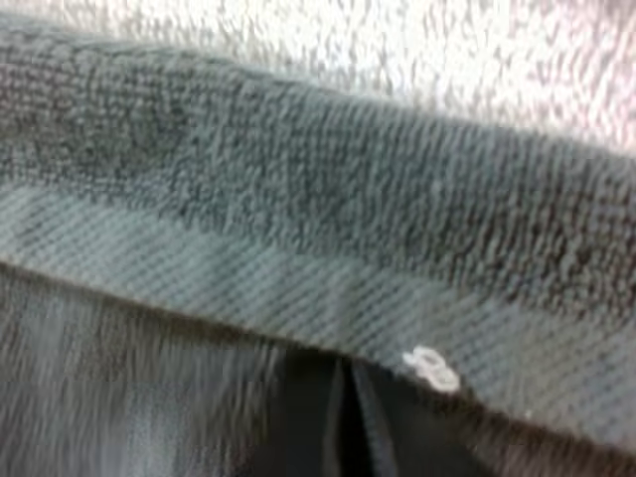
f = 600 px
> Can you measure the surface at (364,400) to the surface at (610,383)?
Approximately 4.4 cm.
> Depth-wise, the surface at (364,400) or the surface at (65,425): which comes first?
Closer: the surface at (364,400)
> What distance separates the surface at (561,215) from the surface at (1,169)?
roughly 11.2 cm
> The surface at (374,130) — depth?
Roughly 11.1 cm.
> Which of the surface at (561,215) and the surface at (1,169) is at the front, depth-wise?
Going with the surface at (561,215).
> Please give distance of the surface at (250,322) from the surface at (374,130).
Somewhere around 4.3 cm.
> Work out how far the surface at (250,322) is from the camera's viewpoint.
About 11.5 cm.
